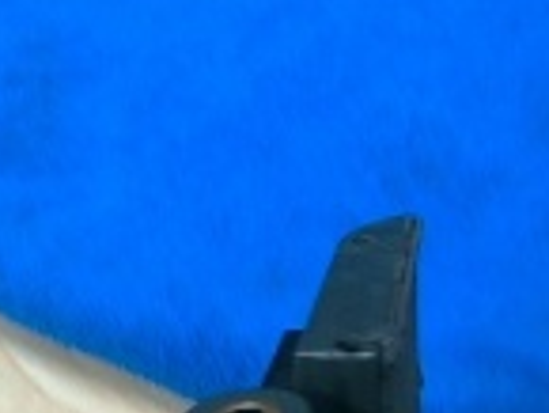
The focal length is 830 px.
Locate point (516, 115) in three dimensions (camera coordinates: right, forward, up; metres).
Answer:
(0.058, 0.191, 0.022)

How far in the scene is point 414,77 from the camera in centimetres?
20.8

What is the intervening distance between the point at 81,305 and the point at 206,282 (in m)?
0.03

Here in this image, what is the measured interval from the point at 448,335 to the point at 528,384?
19mm

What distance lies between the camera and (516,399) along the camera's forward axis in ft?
0.48

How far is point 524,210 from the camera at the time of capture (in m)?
0.17

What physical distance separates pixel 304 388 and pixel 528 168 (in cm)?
12.2

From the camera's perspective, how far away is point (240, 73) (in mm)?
226

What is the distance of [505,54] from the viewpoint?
20.5cm

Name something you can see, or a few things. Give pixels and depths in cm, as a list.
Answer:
- cloth [425,5]: 22.5 cm

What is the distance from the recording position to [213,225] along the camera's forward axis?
0.642 ft

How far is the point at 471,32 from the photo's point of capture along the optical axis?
21.4 centimetres

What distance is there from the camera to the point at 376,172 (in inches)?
7.56

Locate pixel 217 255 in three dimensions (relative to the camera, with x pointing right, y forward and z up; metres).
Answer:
(-0.011, 0.190, -0.011)

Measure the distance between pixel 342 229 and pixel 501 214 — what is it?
0.117 ft
